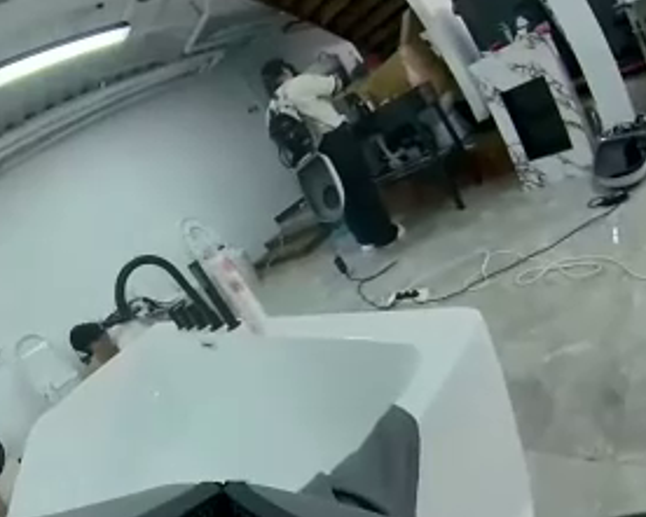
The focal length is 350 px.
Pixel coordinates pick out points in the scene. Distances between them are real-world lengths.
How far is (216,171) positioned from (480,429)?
406.9 cm

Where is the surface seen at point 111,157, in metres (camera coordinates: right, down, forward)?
(-2.114, -1.113, 3.209)

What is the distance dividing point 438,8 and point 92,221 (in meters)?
3.482

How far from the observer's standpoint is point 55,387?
2.196 metres

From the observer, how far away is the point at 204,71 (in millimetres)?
4167

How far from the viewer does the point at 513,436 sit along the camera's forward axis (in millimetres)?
468

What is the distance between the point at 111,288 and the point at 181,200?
1250mm

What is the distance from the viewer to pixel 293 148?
2.326 metres

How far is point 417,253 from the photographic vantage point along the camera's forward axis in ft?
6.989

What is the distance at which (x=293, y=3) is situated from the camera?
351.5 cm

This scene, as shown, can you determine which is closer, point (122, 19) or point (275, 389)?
point (275, 389)

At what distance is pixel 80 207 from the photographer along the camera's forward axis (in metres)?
2.915

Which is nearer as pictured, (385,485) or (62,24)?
(385,485)

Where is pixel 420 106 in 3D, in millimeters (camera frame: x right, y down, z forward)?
(683, -1035, 2437)

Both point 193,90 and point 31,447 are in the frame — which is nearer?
point 31,447

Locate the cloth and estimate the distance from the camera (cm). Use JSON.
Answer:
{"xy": [380, 457], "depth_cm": 28.6}

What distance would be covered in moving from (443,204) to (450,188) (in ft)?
0.871

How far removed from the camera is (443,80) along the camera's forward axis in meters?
2.631
